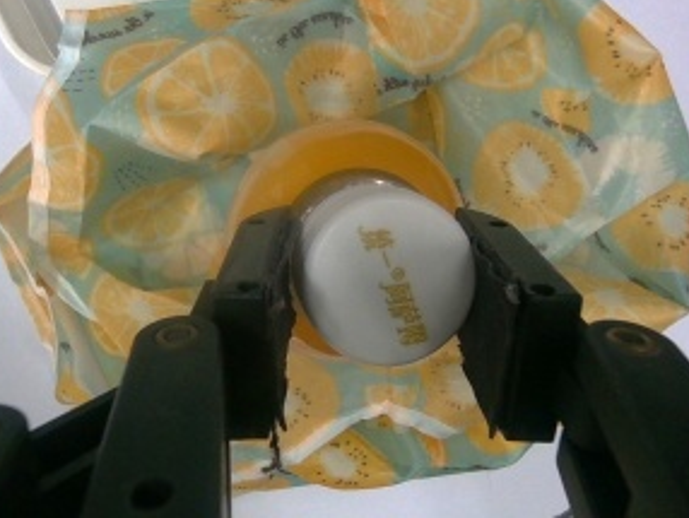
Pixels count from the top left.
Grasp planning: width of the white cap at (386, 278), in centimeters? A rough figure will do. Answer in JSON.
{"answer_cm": 3}
